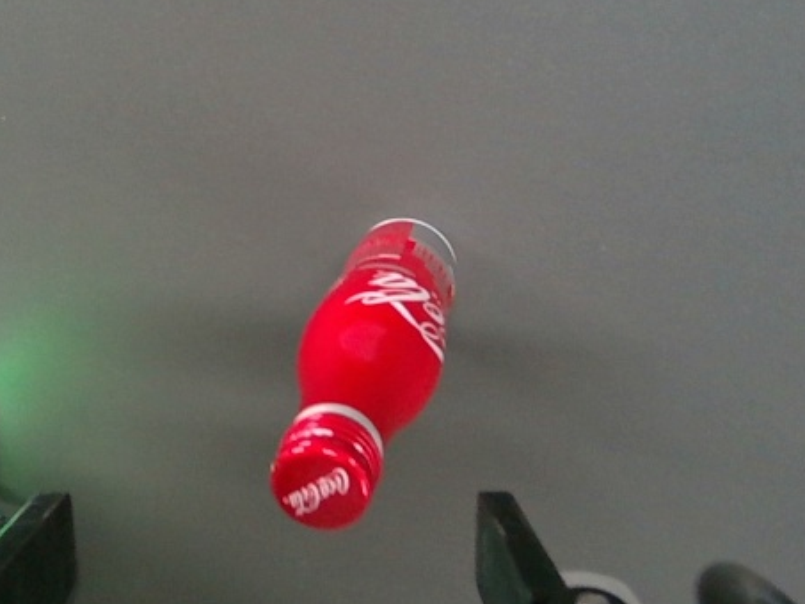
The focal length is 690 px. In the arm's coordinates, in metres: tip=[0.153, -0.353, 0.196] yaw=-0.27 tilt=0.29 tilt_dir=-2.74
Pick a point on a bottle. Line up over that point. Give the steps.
Bottle: at (370, 352)
Where the gripper would land: (289, 455)
Offset right in the picture: about 0.013 m
Offset up in the picture: about 0.008 m
Picture right, in the arm's axes = (cos(yaw), sin(yaw)) = (cos(-0.27), sin(-0.27)) = (0.964, -0.267)
Picture up, in the arm's axes = (-sin(yaw), cos(yaw)) = (0.267, 0.964)
Move = offset right * picture right + offset up * picture up = 0.013 * (0.964, -0.267) + 0.008 * (0.267, 0.964) = (0.015, 0.004) m
New position = tip + move = (0.153, -0.353) + (0.015, 0.004) = (0.168, -0.349) m
Length of the move = sqrt(0.015^2 + 0.004^2) = 0.016 m
Lined up to begin with (within 0.02 m)? 0.016 < 0.02, so yes
